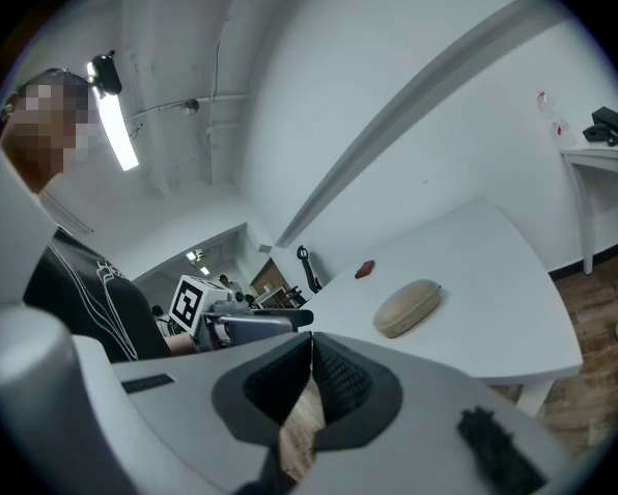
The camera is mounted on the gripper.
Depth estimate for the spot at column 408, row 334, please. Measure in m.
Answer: approximately 0.25 m
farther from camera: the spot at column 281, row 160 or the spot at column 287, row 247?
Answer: the spot at column 287, row 247
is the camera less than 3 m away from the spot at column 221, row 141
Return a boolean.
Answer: true
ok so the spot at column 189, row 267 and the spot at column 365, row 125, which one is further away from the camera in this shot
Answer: the spot at column 189, row 267
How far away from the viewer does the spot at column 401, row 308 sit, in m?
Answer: approximately 0.26 m
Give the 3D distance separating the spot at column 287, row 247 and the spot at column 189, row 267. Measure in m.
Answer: approximately 3.91 m
